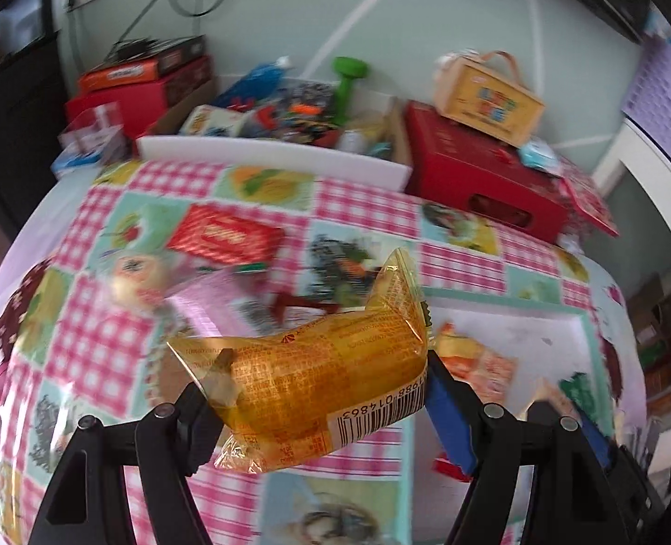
Q: Is the spot at <554, 139> or is the spot at <129, 389> the farther one from the camera?
A: The spot at <554, 139>
Q: Please report the distance between the lens and the spot at <561, 174>. Answer in mm. A rough figure will do. Don't use digits.
A: Four hundred thirty-seven millimetres
Q: Check whether the distance from the camera to the spot at <389, 495> is below 110 millimetres. (Y/N)
A: N
Q: As seen in the photo, which lies farther from the camera: the spot at <543, 417> or the spot at <561, 180>?
A: The spot at <561, 180>
Q: I want to know how far the spot at <219, 419> is from the camera. Answer in mm. A rough figure will do. Don't use digits.
A: Eighty-two millimetres
